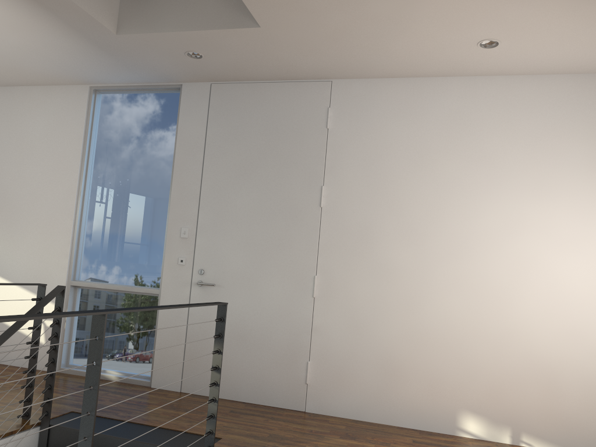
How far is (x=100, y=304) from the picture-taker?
3.90m

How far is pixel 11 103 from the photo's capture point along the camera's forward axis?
164 inches

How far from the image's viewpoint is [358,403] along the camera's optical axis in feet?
10.6

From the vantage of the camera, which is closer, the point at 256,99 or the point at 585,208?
the point at 585,208

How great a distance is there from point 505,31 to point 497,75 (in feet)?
1.89

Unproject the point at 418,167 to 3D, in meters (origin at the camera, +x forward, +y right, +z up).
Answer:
(3.27, 0.76, 0.44)

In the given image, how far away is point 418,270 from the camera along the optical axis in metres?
3.21

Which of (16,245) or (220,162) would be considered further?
(16,245)

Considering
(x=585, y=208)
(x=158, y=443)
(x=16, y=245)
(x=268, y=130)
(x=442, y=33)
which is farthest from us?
(x=16, y=245)

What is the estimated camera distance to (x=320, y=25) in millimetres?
2744

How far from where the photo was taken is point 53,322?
269 cm

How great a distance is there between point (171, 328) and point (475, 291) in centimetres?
204

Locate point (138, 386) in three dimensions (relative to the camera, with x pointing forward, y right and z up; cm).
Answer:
(361, -111, -105)

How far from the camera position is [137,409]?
120 inches

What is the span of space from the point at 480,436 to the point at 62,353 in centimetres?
296

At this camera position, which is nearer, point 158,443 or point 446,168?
point 158,443

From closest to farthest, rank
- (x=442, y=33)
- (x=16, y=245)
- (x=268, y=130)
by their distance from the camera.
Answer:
(x=442, y=33) < (x=268, y=130) < (x=16, y=245)

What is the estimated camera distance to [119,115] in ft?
13.0

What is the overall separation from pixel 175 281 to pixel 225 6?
6.01 ft

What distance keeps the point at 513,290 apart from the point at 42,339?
10.9ft

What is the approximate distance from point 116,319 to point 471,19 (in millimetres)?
3072

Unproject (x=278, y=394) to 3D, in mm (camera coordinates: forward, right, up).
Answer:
(3365, -127, -1026)

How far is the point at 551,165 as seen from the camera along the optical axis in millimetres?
3062
